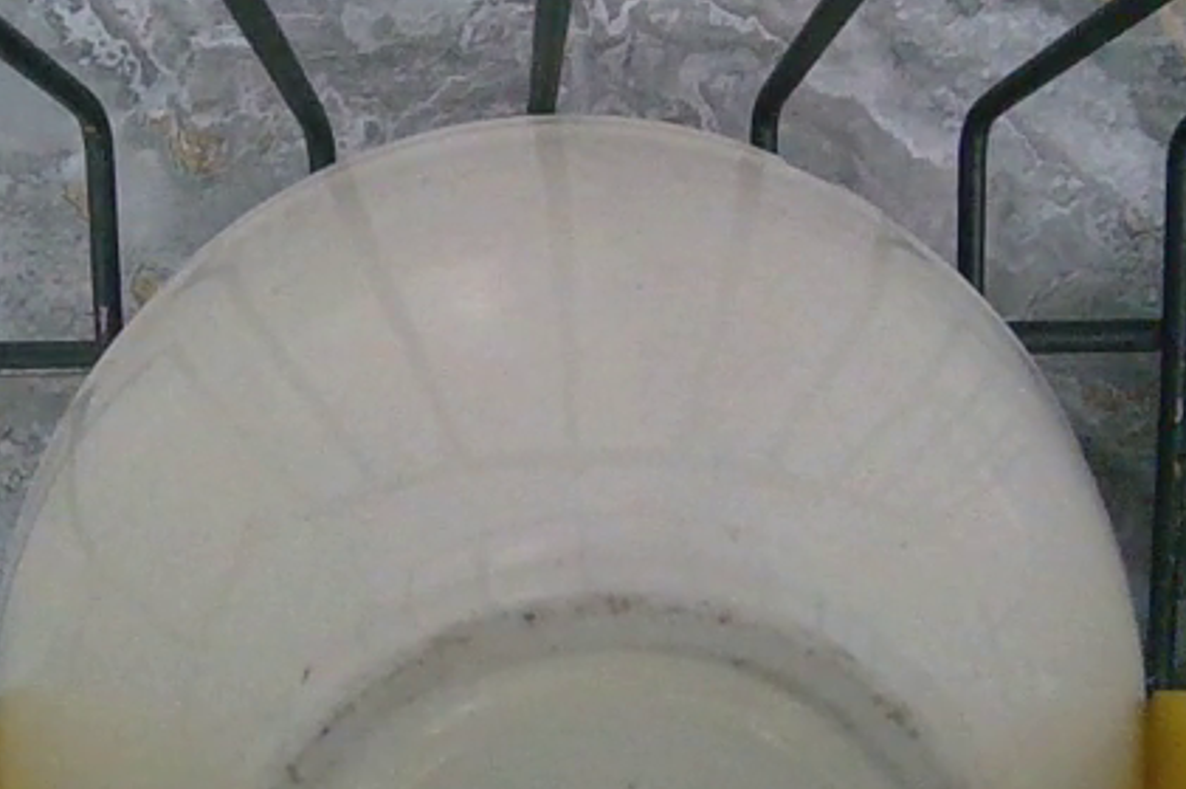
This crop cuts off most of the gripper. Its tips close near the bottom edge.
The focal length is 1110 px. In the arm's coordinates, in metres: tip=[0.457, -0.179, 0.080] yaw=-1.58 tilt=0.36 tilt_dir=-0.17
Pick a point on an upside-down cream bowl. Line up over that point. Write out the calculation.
Upside-down cream bowl: at (573, 567)
Spot straight below the gripper: (558, 758)
Gap right in the image: about 0.000 m
Gap up in the image: about 0.023 m
Image right, in the arm's axes = (cos(yaw), sin(yaw)) = (cos(-1.58), sin(-1.58)) = (-0.009, -1.000)
Image up, in the arm's axes = (-sin(yaw), cos(yaw)) = (1.000, -0.009)
Move = gap right * image right + gap up * image up = 0.000 * (-0.009, -1.000) + 0.023 * (1.000, -0.009) = (0.023, 0.000) m
Target = tip + move = (0.457, -0.179) + (0.023, 0.000) = (0.480, -0.179) m
Length of the move = sqrt(0.023^2 + 0.000^2) = 0.023 m
Lined up to begin with (within 0.02 m)? 0.023 >= 0.02, so no
